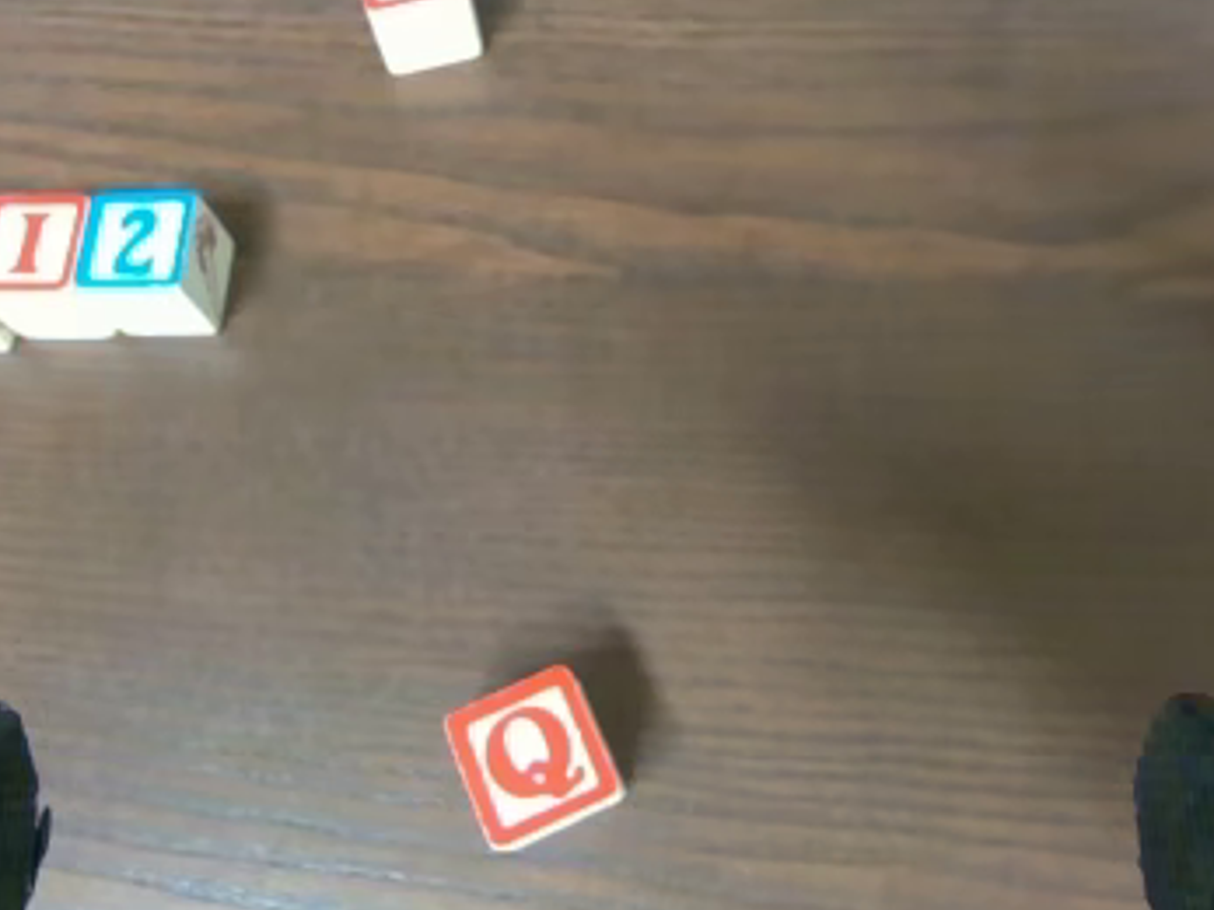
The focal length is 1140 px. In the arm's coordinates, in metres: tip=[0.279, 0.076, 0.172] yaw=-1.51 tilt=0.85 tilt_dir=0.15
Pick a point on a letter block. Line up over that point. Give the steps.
Letter block: pixel (537, 768)
Where the gripper would land: (650, 848)
Gap right in the picture: about -0.023 m
Gap up in the picture: about 0.015 m
Picture right, in the arm's axes = (cos(yaw), sin(yaw)) = (cos(-1.51), sin(-1.51)) = (0.061, -0.998)
Picture up, in the arm's axes = (-sin(yaw), cos(yaw)) = (0.998, 0.061)
Move = gap right * picture right + gap up * picture up = -0.023 * (0.061, -0.998) + 0.015 * (0.998, 0.061) = (0.014, 0.024) m
Goal = tip + move = (0.279, 0.076) + (0.014, 0.024) = (0.293, 0.100) m
Distance to move = sqrt(0.014^2 + 0.024^2) = 0.028 m
Already lined up (within 0.02 m)? 0.028 >= 0.02, so no
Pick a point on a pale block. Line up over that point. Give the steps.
Pale block: pixel (26, 288)
Where the gripper would land: (650, 848)
Gap right in the picture: about -0.159 m
Gap up in the picture: about 0.134 m
Picture right, in the arm's axes = (cos(yaw), sin(yaw)) = (cos(-1.51), sin(-1.51)) = (0.061, -0.998)
Picture up, in the arm's axes = (-sin(yaw), cos(yaw)) = (0.998, 0.061)
Move = gap right * picture right + gap up * picture up = -0.159 * (0.061, -0.998) + 0.134 * (0.998, 0.061) = (0.124, 0.167) m
Goal = tip + move = (0.279, 0.076) + (0.124, 0.167) = (0.403, 0.243) m
Distance to move = sqrt(0.124^2 + 0.167^2) = 0.208 m
Already lined up (within 0.02 m)? 0.208 >= 0.02, so no
